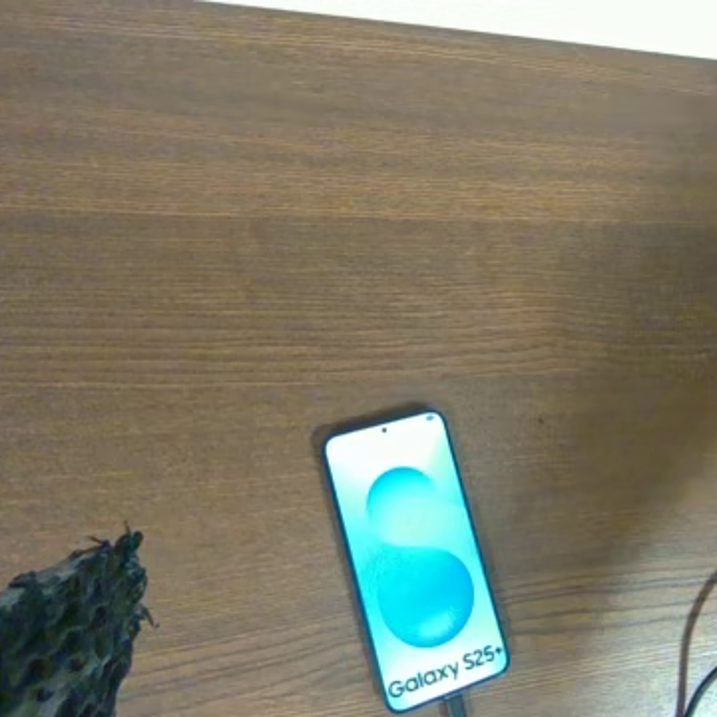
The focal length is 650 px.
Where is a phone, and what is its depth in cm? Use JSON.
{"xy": [437, 640], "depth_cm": 36.6}
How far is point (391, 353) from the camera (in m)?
0.402
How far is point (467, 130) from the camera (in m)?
0.449
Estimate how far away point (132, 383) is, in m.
0.358
